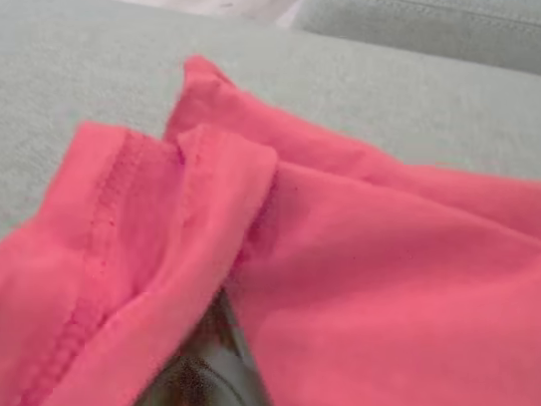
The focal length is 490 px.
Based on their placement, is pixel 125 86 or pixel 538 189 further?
pixel 125 86

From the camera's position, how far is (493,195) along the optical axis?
120mm

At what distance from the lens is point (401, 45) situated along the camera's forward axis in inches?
17.86

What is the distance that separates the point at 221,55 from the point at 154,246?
170 millimetres

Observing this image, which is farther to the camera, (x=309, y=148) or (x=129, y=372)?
(x=309, y=148)

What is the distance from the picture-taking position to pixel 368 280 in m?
0.104

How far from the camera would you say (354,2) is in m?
0.468

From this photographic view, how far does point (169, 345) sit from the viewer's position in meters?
0.075

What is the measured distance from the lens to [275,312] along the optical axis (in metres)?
0.101

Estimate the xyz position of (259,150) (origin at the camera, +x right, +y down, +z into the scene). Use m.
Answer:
(-0.003, -0.011, 0.106)

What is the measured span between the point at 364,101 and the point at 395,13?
0.903 ft

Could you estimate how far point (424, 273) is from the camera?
0.106 metres

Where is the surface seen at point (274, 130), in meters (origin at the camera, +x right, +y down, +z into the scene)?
(0.001, -0.017, 0.123)

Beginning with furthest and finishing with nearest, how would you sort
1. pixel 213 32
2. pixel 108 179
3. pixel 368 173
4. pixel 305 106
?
pixel 213 32 → pixel 305 106 → pixel 368 173 → pixel 108 179

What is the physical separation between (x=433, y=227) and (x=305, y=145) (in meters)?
0.035

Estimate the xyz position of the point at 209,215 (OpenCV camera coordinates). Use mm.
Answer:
(-12, 3, 93)

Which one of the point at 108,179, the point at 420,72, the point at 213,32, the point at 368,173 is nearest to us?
the point at 108,179

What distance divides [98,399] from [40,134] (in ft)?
0.451

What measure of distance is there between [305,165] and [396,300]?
0.123 feet

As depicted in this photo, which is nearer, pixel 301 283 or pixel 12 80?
pixel 301 283

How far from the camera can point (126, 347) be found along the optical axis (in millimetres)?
72

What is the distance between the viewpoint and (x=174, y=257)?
0.089 metres
